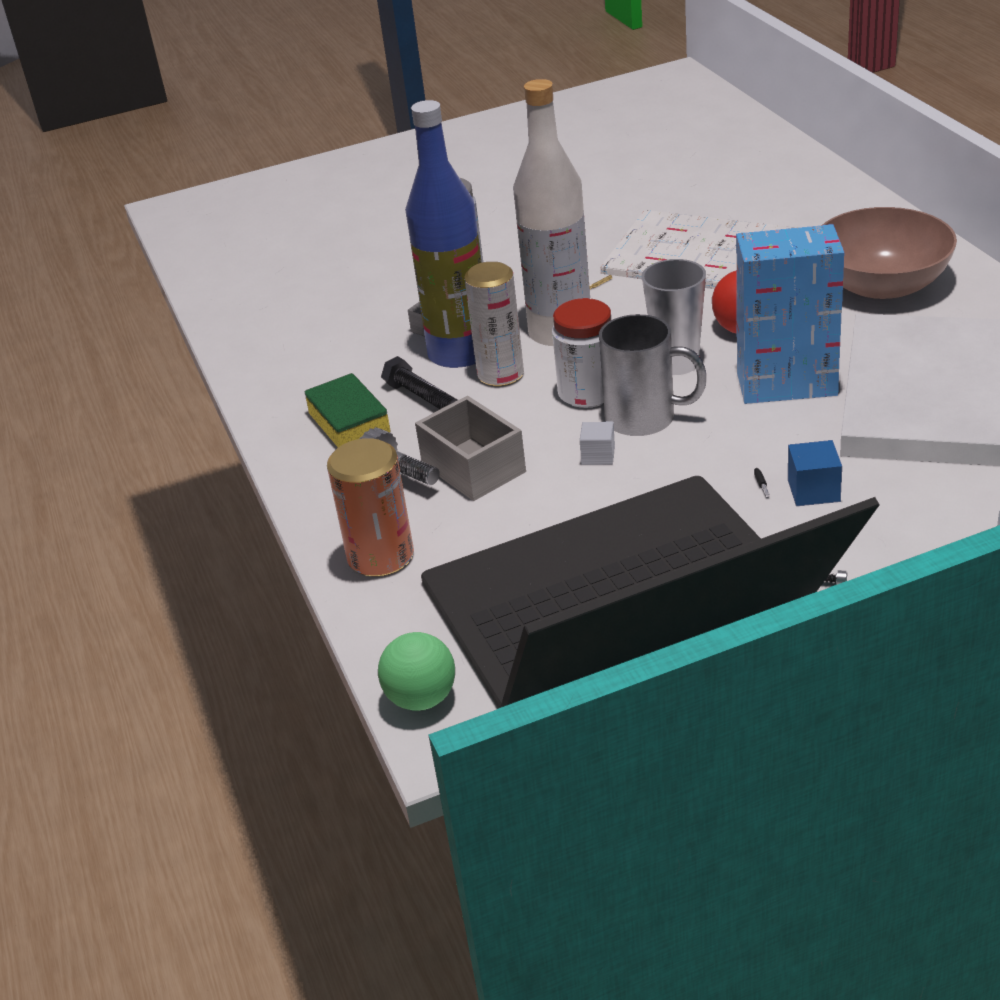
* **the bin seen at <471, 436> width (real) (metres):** 0.1
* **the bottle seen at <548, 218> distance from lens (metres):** 1.6
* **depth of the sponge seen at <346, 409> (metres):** 1.6
